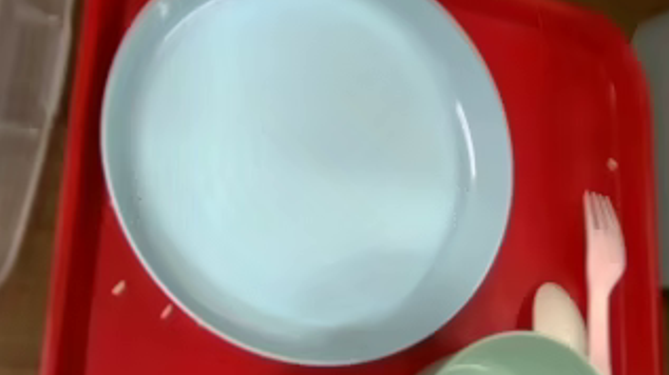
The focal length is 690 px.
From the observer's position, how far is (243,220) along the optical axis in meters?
0.297

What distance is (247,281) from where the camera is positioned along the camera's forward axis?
0.292 meters

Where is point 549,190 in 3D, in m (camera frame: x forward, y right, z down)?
(0.360, 0.116, 0.002)

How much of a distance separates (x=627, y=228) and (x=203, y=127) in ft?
0.773

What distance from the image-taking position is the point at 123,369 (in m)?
0.271

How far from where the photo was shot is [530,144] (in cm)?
36.1

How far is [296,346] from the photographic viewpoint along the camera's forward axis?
0.935 feet

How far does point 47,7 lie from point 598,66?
11.30 inches

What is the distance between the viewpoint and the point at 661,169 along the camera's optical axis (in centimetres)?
37.6

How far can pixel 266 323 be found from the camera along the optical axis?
290 millimetres

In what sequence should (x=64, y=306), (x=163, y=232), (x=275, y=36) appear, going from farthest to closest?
(x=275, y=36) → (x=163, y=232) → (x=64, y=306)

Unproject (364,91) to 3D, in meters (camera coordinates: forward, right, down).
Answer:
(0.329, 0.015, -0.046)

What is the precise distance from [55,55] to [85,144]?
38 millimetres

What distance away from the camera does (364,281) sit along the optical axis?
1.019 feet

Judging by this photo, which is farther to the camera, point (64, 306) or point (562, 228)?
point (562, 228)

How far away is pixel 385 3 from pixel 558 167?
0.129 meters

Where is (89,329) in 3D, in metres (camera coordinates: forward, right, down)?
(0.269, -0.092, 0.054)

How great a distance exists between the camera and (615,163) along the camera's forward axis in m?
0.380

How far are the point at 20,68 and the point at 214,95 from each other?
74 mm

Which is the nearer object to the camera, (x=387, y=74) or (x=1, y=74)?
(x=1, y=74)

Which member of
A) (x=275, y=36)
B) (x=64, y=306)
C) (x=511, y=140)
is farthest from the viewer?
(x=511, y=140)

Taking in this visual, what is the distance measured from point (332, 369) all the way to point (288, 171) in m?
0.089

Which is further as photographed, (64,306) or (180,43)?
(180,43)
